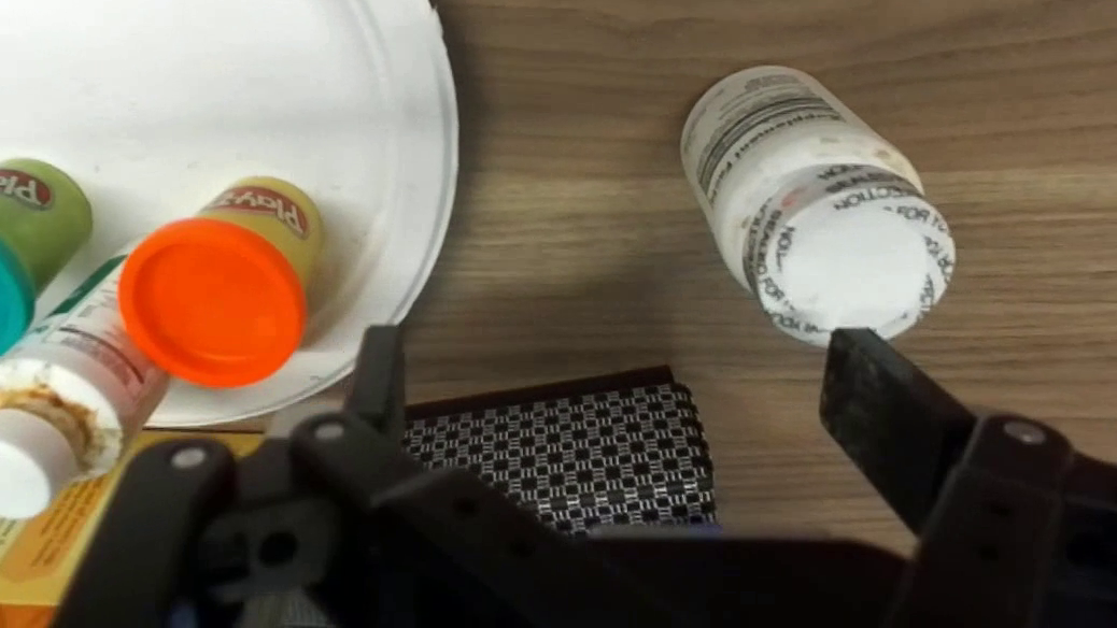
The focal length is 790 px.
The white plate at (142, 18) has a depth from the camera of 0.233 m.
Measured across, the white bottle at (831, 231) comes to 0.043 m.
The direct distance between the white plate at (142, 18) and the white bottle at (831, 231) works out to 0.196 m.
